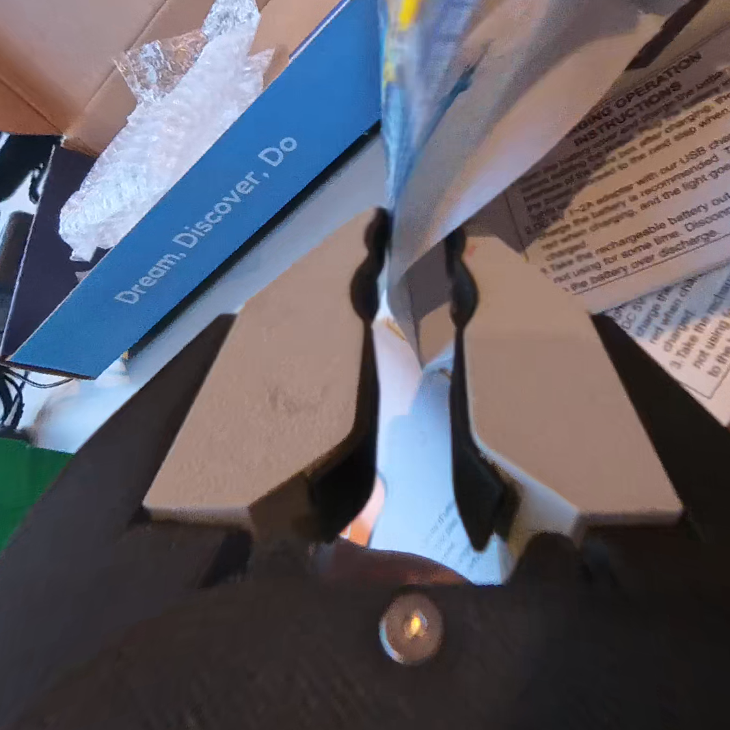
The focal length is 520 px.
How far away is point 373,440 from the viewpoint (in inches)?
3.27

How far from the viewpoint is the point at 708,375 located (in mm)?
138

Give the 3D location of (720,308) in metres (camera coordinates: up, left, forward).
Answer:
(0.016, -0.100, 0.137)

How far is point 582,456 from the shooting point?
71mm

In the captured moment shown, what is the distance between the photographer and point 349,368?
86mm

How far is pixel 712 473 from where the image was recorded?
0.223 feet

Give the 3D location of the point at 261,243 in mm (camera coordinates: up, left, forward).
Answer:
(75, 59, 308)

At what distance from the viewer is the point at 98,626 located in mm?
63

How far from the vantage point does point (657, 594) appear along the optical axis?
0.193 feet

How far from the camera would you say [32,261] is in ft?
1.278

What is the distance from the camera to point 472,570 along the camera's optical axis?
182 millimetres
